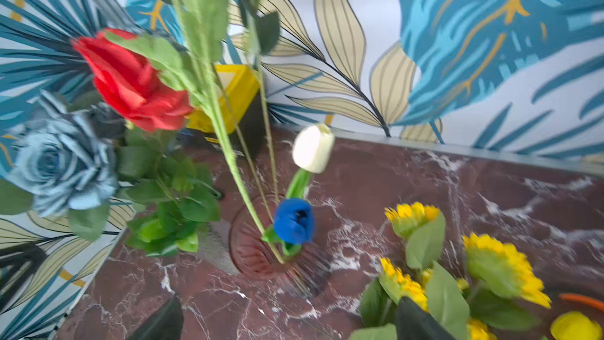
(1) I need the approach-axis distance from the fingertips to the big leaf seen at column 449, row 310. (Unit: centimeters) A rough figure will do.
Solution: 13 cm
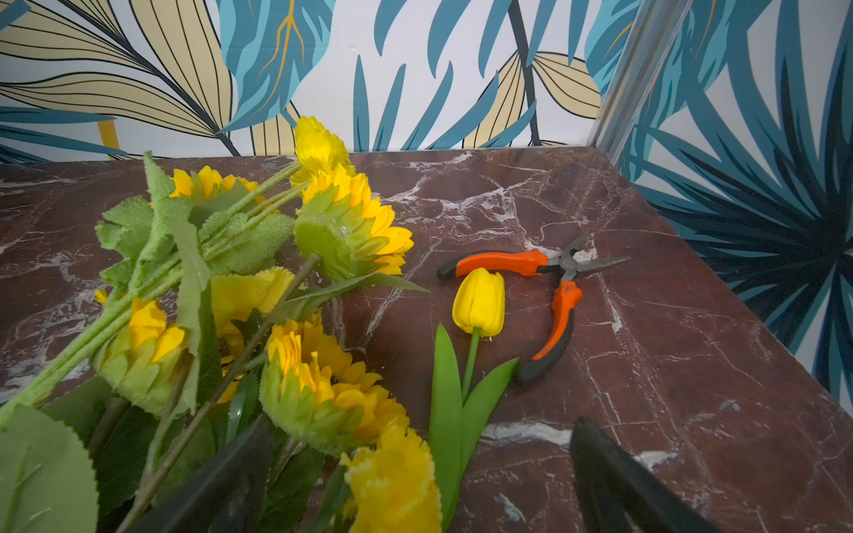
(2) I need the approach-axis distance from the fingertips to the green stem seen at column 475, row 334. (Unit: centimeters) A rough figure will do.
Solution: 10 cm
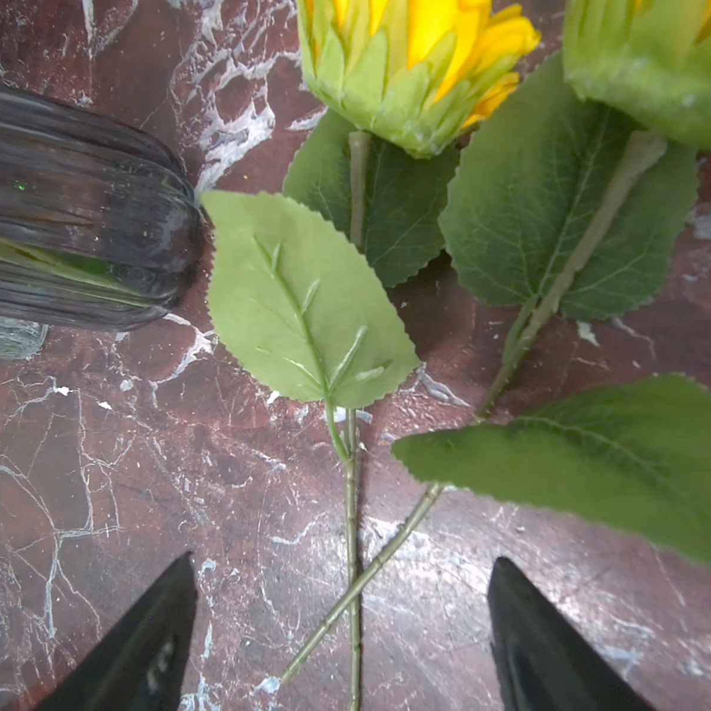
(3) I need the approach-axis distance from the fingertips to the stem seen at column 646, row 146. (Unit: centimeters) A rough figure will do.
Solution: 6 cm
